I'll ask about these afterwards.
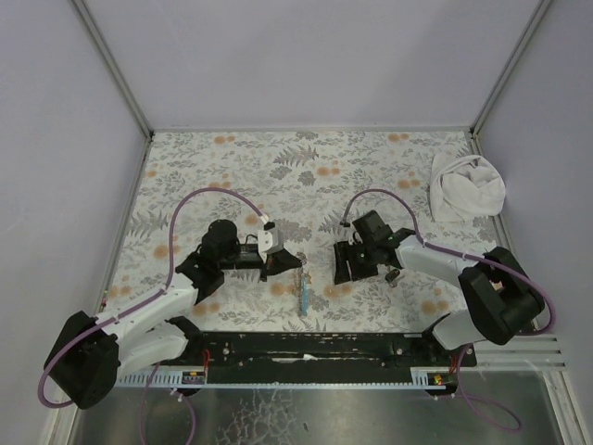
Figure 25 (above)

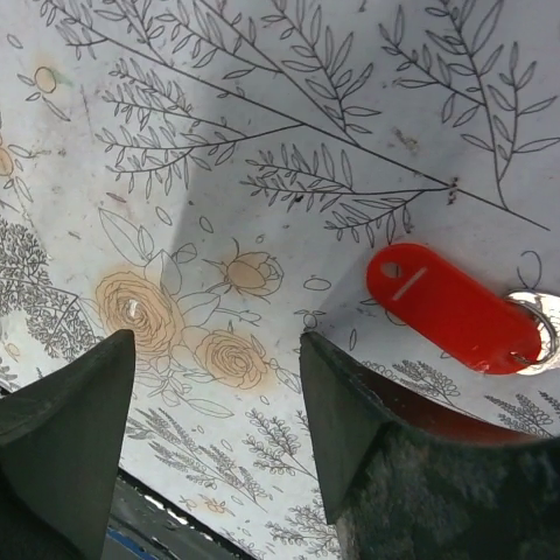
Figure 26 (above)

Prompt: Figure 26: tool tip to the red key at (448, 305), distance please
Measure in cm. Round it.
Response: 7 centimeters in a straight line.

